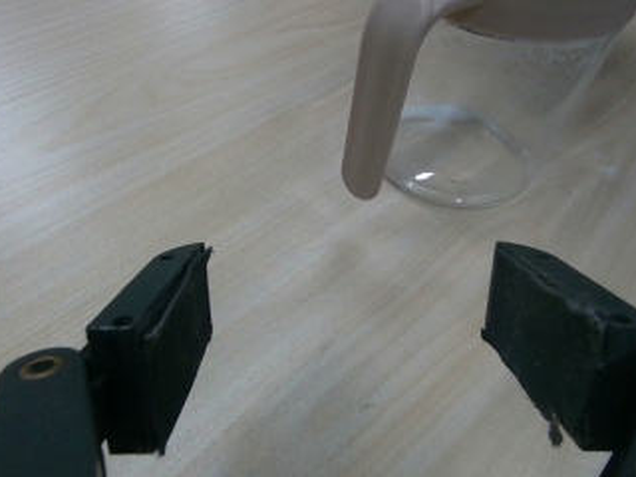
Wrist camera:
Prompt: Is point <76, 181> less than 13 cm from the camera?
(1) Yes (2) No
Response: (2) No

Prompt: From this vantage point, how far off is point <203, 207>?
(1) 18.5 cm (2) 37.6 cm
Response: (1) 18.5 cm

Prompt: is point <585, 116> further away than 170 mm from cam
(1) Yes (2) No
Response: (1) Yes

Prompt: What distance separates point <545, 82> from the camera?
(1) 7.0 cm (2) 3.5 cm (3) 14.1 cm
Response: (3) 14.1 cm

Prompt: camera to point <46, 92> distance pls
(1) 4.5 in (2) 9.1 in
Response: (2) 9.1 in

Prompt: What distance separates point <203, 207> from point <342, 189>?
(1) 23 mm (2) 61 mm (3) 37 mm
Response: (2) 61 mm

